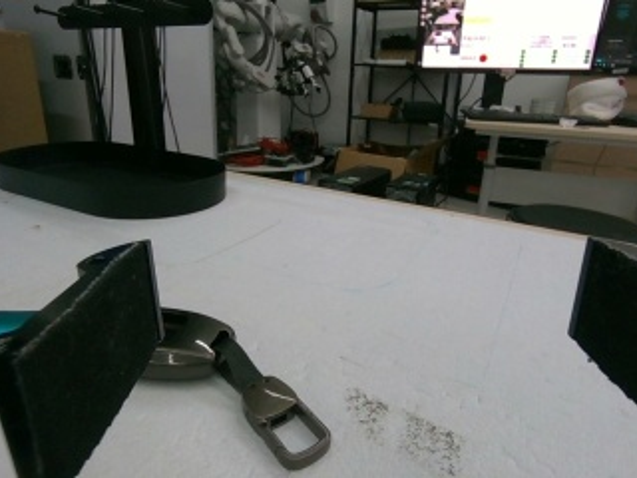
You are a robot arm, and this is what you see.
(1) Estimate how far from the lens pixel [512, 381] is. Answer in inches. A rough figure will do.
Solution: Roughly 8 in.
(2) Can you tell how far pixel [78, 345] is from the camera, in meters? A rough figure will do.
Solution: Roughly 0.06 m.
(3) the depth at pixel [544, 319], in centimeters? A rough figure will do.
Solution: Roughly 25 cm.
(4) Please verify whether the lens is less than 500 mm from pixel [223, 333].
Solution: Yes.
